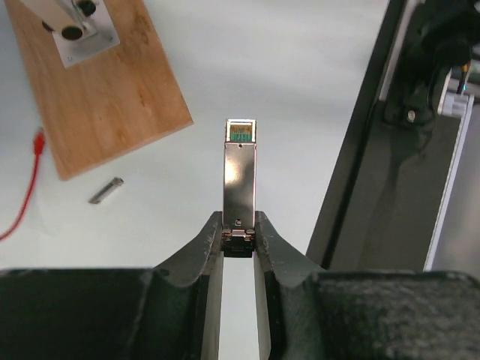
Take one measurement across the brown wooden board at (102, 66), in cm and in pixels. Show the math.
Physical size ≈ 22.1 cm
Edges: (33, 90), (162, 47)
Size in the image = √((162 - 33)² + (90 - 47)²) = 136 px
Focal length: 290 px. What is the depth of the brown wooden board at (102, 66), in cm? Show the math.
Distance = focal length · physical size / size in the image = 290 · 22.1 / 136 = 47.1 cm
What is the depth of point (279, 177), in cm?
42.6
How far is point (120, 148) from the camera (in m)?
0.44
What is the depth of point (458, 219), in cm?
39.4
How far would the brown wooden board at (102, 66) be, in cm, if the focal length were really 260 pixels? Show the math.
Distance = focal length · physical size / size in the image = 260 · 22.1 / 136 = 42.2 cm
